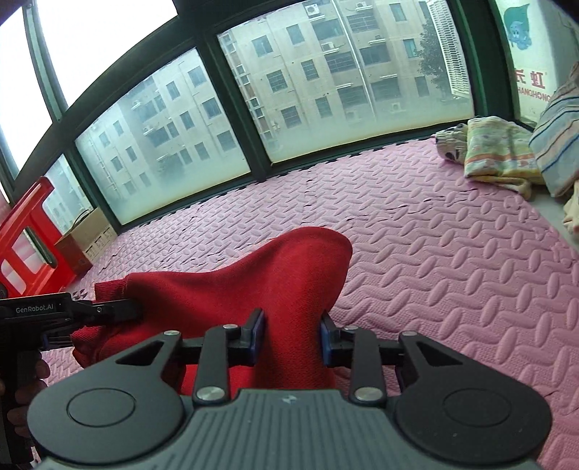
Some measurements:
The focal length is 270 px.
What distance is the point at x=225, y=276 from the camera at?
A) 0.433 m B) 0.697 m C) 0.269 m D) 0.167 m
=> D) 0.167 m
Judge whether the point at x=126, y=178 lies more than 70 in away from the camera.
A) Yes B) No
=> B) No
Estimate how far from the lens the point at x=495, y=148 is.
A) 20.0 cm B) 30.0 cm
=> B) 30.0 cm
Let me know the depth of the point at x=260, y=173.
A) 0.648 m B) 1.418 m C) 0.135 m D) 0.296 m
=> A) 0.648 m
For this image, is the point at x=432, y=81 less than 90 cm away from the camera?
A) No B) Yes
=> B) Yes
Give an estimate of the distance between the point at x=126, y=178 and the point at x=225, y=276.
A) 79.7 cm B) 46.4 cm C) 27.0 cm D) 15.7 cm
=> A) 79.7 cm
